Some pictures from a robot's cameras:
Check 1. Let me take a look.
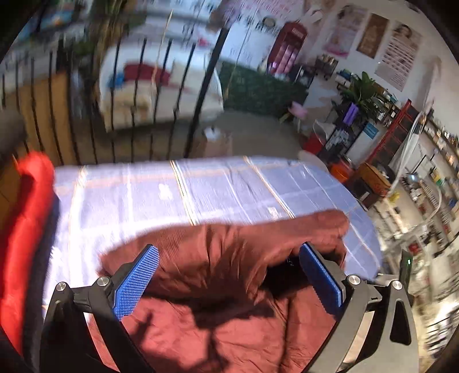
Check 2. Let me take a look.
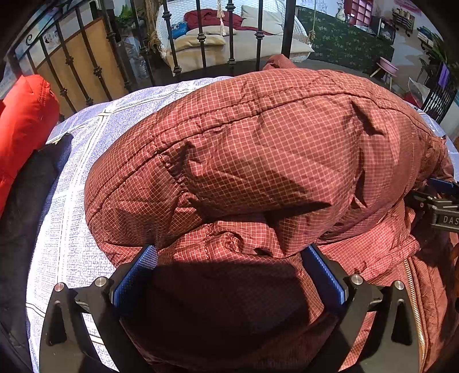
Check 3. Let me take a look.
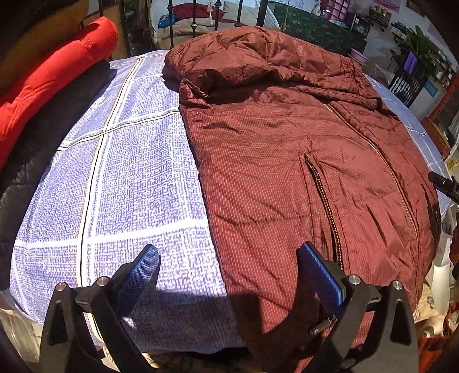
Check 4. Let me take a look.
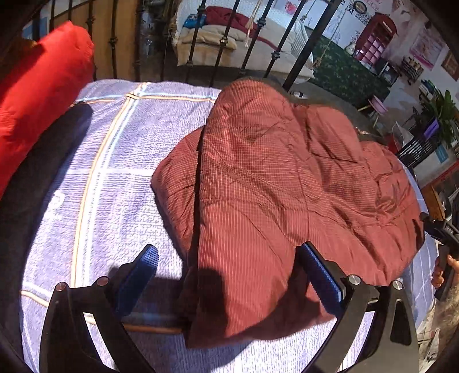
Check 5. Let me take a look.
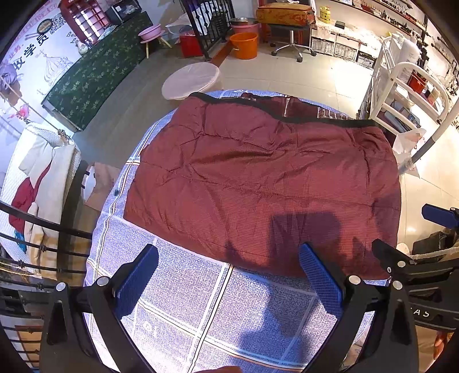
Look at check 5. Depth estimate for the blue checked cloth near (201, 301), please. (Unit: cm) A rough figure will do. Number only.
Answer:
28
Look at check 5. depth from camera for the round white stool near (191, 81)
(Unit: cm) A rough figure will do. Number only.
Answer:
73
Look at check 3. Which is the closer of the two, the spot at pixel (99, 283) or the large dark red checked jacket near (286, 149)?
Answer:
spot at pixel (99, 283)
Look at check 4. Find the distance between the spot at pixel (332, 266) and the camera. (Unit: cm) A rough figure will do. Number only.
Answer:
8
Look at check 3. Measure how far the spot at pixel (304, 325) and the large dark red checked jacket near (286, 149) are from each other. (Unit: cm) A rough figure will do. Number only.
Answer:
15
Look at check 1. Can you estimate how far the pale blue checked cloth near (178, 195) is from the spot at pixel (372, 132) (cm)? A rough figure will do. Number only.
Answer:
304
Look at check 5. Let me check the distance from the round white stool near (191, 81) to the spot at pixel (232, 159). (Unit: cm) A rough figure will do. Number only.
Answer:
71
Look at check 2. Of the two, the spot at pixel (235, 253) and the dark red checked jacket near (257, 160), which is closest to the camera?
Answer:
dark red checked jacket near (257, 160)
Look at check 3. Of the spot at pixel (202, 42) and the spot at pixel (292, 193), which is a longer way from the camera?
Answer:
spot at pixel (202, 42)
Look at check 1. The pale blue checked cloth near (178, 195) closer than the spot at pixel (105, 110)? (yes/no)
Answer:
Yes
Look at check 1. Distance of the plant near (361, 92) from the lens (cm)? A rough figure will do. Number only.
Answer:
183
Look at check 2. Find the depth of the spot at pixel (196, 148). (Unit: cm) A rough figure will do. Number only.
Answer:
7
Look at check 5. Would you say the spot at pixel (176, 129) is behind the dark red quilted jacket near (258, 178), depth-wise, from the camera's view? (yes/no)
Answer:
Yes
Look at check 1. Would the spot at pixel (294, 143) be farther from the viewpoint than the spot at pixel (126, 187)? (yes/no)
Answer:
Yes
